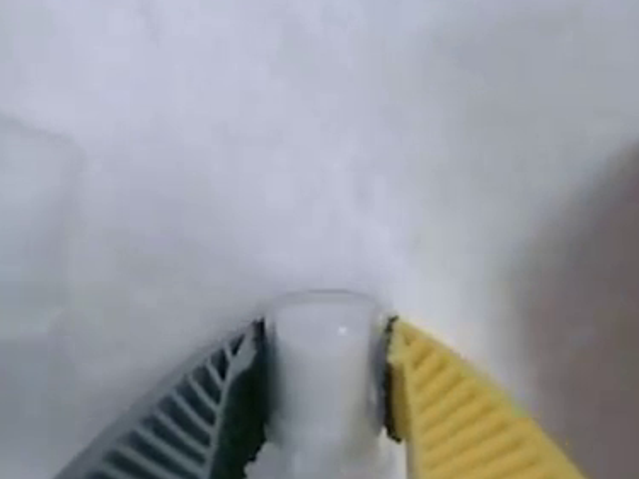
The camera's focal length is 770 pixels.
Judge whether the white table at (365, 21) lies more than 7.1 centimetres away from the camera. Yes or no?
Yes
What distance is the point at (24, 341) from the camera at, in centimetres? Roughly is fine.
15 centimetres
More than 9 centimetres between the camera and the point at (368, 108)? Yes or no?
Yes
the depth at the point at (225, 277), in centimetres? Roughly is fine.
15 centimetres
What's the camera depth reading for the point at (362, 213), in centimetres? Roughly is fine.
14 centimetres
